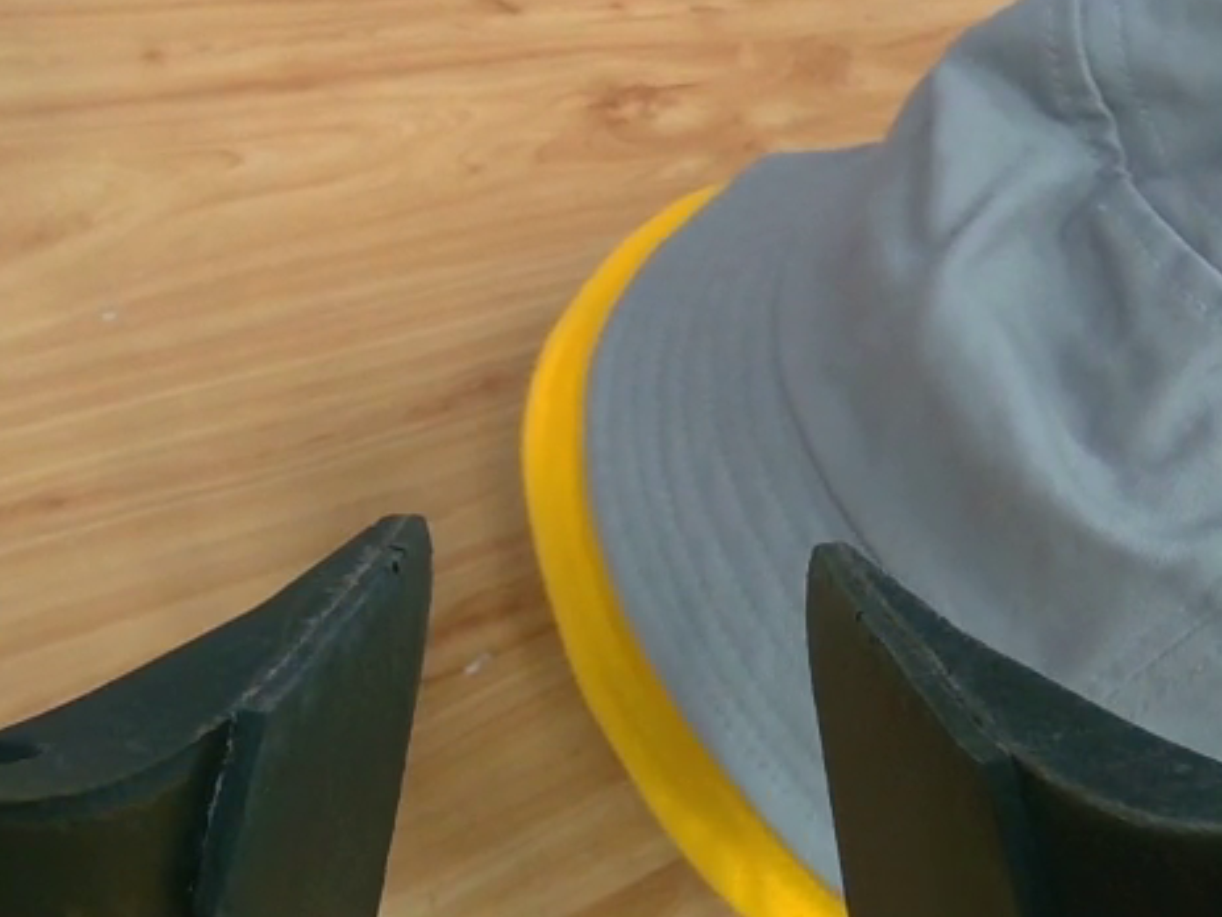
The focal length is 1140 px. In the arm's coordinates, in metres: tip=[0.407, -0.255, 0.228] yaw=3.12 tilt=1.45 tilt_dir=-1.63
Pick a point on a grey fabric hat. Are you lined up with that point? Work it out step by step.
Grey fabric hat: pixel (1212, 346)
Spot straight below the gripper: (382, 864)
Gap right in the picture ≈ 0.088 m
Gap up in the picture ≈ 0.040 m
Picture right, in the arm's axes = (cos(yaw), sin(yaw)) = (cos(3.12), sin(3.12)) = (-1.000, 0.022)
Picture up, in the arm's axes = (-sin(yaw), cos(yaw)) = (-0.022, -1.000)
Move = gap right * picture right + gap up * picture up = 0.088 * (-1.000, 0.022) + 0.040 * (-0.022, -1.000) = (-0.089, -0.038) m
New position = tip + move = (0.407, -0.255) + (-0.089, -0.038) = (0.318, -0.293) m
Distance to move = sqrt((-0.089)^2 + (-0.038)^2) = 0.097 m
Lined up (within 0.02 m)? 0.097 >= 0.02, so no
